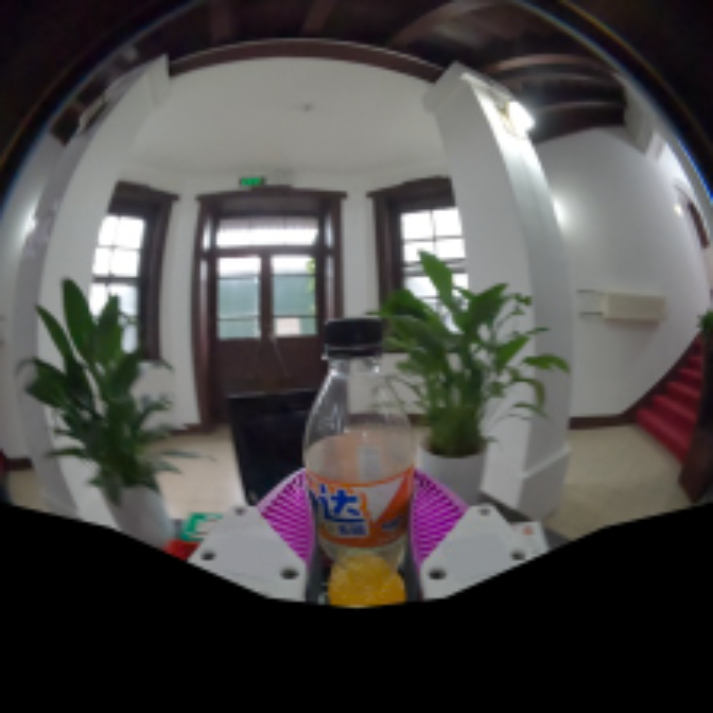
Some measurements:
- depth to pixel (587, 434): 2.19m
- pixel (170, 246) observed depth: 2.66m
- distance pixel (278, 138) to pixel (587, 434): 4.83m
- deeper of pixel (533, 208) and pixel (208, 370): Pixel (208, 370)
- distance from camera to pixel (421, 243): 3.48m
